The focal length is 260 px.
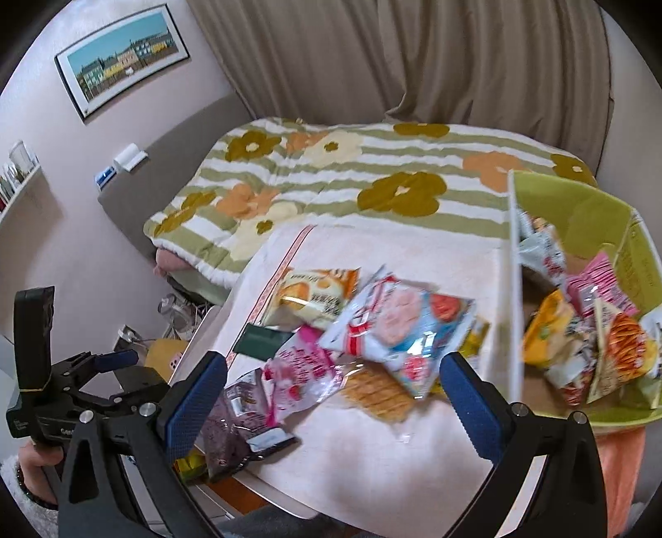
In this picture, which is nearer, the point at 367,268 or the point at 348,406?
the point at 348,406

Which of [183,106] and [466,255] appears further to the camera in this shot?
[183,106]

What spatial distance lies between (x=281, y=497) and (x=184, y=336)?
1.226 m

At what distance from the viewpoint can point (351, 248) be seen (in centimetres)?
41.6

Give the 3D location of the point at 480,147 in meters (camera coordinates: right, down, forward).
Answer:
(0.602, -0.548, 0.791)

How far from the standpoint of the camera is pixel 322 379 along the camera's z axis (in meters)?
0.285

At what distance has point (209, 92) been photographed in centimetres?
110.3

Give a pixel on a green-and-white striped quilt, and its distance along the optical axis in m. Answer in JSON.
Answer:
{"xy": [351, 174], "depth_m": 0.882}

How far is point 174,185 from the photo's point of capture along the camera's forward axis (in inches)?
41.25

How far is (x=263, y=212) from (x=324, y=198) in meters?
0.227

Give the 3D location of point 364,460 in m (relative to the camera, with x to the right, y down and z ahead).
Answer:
(0.036, 0.196, 0.228)

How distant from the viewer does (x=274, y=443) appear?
0.232 m

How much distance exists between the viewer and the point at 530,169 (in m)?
0.660

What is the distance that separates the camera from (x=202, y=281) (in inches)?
34.88

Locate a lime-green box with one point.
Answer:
[587, 210]

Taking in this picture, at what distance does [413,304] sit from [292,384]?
0.159 m

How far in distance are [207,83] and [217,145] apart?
1.665 ft

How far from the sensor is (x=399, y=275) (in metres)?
0.359

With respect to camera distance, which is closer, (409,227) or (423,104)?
(409,227)
